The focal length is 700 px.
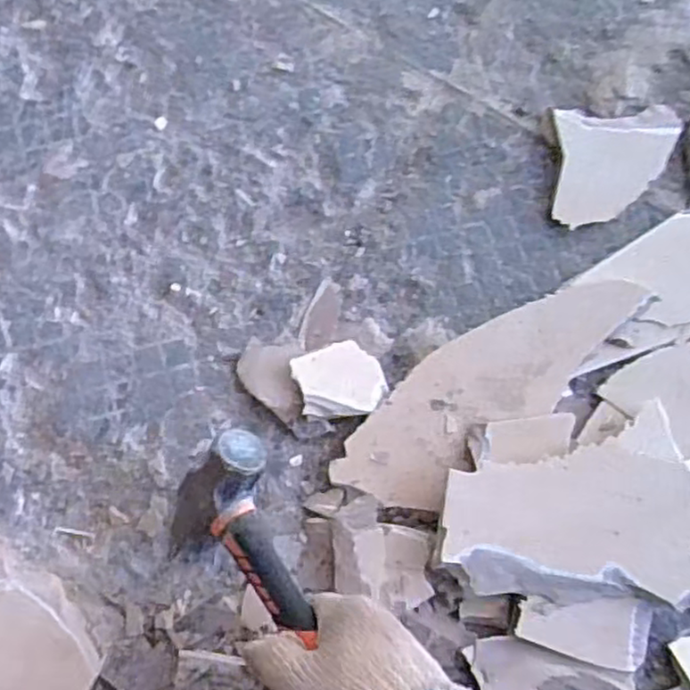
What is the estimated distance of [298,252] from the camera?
56.7cm

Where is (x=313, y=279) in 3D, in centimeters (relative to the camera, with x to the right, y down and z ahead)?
(-2.6, -5.3, 56.4)

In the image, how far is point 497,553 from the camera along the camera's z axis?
495 mm

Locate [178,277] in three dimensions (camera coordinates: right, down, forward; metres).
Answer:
(-0.133, -0.054, 0.556)

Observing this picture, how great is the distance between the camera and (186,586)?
1.718 feet

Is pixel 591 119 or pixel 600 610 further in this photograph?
pixel 591 119

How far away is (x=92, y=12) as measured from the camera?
1.887 ft

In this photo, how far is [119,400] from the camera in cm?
53.9

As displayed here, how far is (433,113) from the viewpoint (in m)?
0.582

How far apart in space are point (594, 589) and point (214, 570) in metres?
0.284

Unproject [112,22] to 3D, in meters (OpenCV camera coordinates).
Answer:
(-0.191, -0.265, 0.575)

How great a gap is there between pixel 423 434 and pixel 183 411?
0.188m

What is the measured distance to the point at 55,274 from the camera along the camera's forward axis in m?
0.547

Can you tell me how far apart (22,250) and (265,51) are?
0.255 meters

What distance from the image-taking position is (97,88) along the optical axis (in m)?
0.567

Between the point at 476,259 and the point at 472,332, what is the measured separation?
0.209 feet

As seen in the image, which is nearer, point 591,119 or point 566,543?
point 566,543

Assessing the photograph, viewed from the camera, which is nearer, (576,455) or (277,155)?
(576,455)

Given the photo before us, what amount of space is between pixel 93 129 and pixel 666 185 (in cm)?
46.6

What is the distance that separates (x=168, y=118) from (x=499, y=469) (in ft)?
1.253

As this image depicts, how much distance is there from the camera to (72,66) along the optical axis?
569mm
